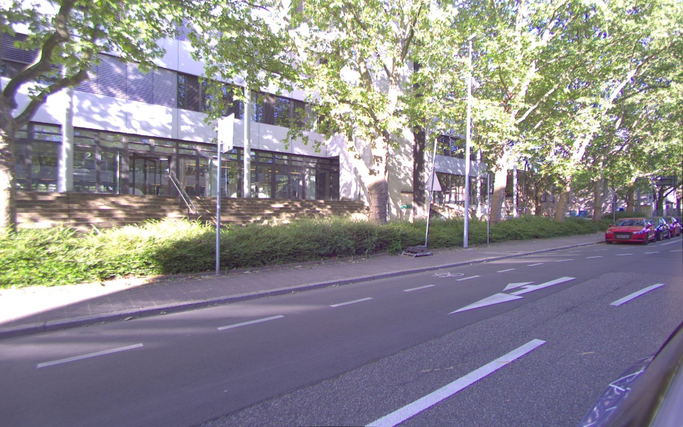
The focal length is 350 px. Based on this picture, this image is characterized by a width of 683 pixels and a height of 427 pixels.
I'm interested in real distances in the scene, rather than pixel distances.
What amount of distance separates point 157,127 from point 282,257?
13.9 meters

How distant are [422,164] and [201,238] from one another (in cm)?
2013

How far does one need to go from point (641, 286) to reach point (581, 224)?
1933 cm

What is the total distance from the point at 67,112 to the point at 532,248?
64.2ft

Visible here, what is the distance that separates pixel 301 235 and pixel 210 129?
13.5 meters

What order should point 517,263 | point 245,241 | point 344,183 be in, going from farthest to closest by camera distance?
point 344,183
point 517,263
point 245,241

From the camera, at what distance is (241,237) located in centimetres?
999

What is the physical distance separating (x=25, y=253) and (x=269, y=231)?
5.42 m

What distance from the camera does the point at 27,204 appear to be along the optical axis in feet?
39.9

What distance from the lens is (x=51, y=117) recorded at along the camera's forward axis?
1645cm

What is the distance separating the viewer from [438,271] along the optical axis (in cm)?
975

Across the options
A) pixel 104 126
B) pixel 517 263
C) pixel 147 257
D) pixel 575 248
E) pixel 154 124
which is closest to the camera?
pixel 147 257

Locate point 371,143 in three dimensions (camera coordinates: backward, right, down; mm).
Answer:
(-13121, 1276, -2354)

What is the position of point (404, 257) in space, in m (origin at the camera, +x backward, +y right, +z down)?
(-11.63, 2.22, 1.51)

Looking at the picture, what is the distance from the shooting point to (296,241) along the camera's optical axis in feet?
32.9

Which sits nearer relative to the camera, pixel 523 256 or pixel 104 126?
pixel 523 256

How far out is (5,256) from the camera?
20.0 feet

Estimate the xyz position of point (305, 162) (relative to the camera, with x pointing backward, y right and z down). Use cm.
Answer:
(-2554, -226, -325)

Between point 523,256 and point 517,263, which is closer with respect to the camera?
point 517,263

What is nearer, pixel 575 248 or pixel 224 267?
pixel 224 267

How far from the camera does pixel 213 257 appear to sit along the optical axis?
839 centimetres

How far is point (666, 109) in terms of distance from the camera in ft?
107

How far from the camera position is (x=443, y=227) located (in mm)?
15219
